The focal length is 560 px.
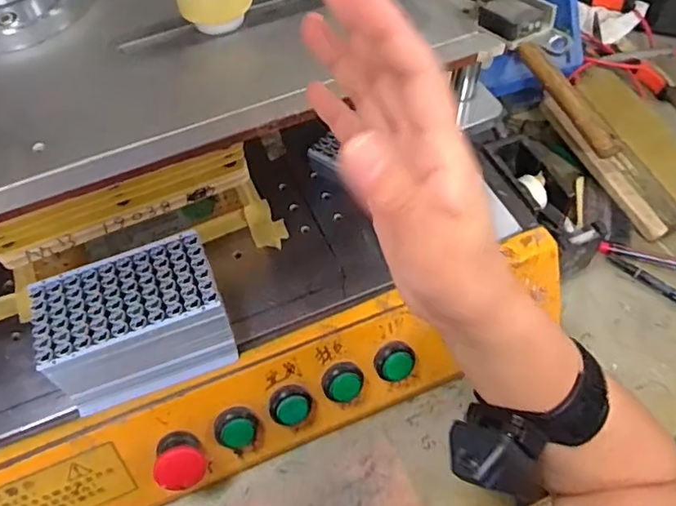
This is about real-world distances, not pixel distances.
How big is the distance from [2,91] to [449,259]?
0.301 m

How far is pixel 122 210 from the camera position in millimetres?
419

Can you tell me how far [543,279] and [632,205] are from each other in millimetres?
163

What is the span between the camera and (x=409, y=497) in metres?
0.437

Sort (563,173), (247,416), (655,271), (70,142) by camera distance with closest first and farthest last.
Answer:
(70,142)
(247,416)
(655,271)
(563,173)

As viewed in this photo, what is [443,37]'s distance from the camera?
36.1 centimetres

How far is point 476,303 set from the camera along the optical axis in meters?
0.254

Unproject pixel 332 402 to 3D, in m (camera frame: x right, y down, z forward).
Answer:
(-0.005, 0.117, 0.439)

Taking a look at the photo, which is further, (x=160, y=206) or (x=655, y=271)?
(x=655, y=271)

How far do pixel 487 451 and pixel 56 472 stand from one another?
288mm

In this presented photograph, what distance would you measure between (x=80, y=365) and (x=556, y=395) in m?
0.276

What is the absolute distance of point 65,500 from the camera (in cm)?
39.2

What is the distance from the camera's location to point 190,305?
1.157 ft

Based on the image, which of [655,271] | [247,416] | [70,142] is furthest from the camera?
[655,271]

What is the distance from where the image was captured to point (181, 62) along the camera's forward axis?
1.166 ft

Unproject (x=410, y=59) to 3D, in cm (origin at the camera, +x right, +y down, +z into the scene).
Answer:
(2.9, -7.8, 23.0)

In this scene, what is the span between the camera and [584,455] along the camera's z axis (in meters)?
0.366

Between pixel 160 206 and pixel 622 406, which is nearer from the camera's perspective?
pixel 622 406

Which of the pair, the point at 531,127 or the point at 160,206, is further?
the point at 531,127

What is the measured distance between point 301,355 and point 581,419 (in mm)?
188

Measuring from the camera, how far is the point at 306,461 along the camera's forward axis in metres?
0.451

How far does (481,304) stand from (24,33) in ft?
1.147

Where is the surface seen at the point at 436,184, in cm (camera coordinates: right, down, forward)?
(4.1, -2.8, 23.8)
